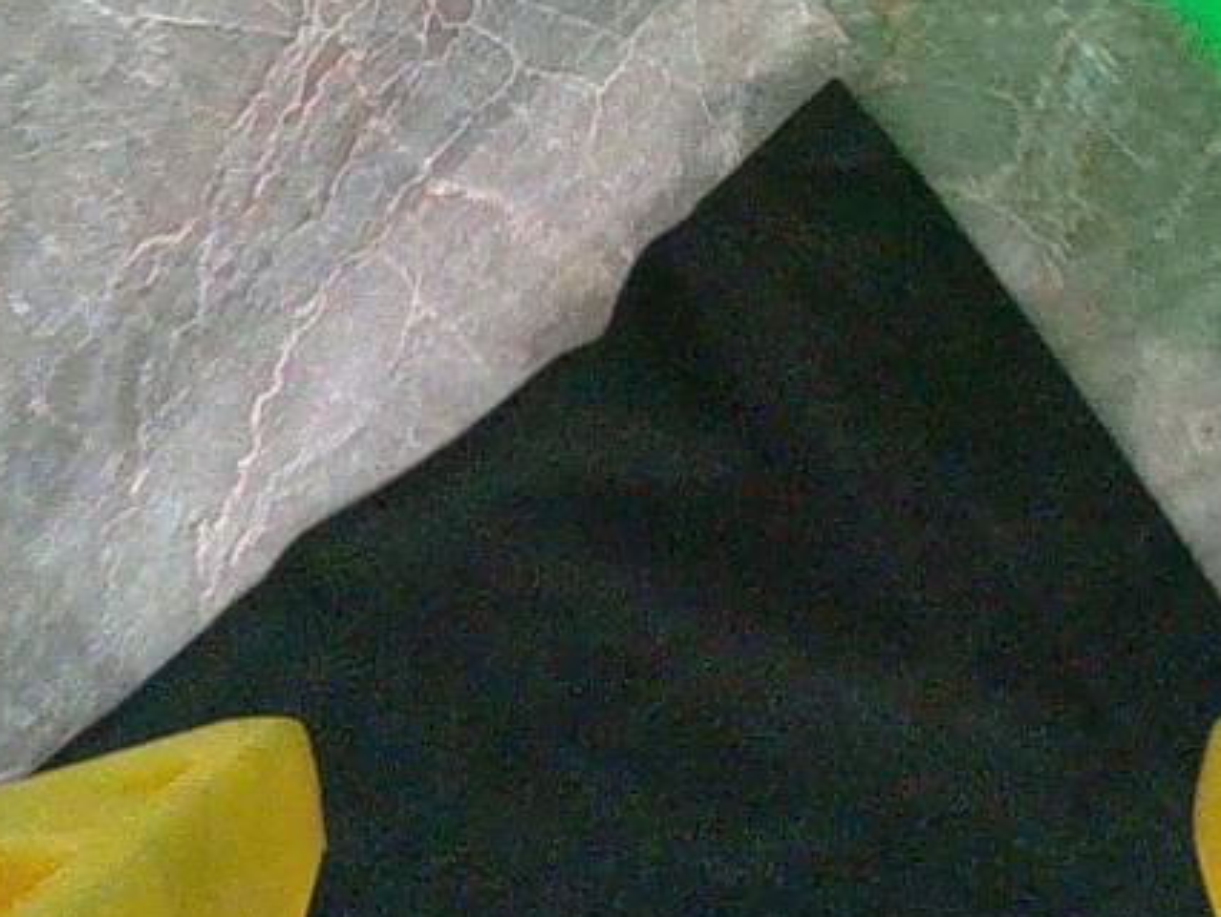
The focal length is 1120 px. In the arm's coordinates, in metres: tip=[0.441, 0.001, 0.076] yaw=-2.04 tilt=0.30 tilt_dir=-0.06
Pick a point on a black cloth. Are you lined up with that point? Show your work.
Black cloth: pixel (763, 694)
Going straight down, the gripper lands at: (809, 545)
Error right in the picture ≈ -0.007 m
Error up in the picture ≈ -0.022 m
Picture right, in the arm's axes = (cos(yaw), sin(yaw)) = (cos(-2.04), sin(-2.04)) = (-0.452, -0.892)
Picture up, in the arm's axes = (-sin(yaw), cos(yaw)) = (0.892, -0.452)
Move = error right · picture right + error up · picture up = -0.007 · (-0.452, -0.892) + (-0.022) · (0.892, -0.452) = (-0.016, 0.016) m
Goal = tip + move = (0.441, 0.001) + (-0.016, 0.016) = (0.425, 0.017) m
Length of the move = √((-0.016)² + 0.016²) = 0.023 m
Lined up (within 0.02 m)? 0.023 ≥ 0.02, so no
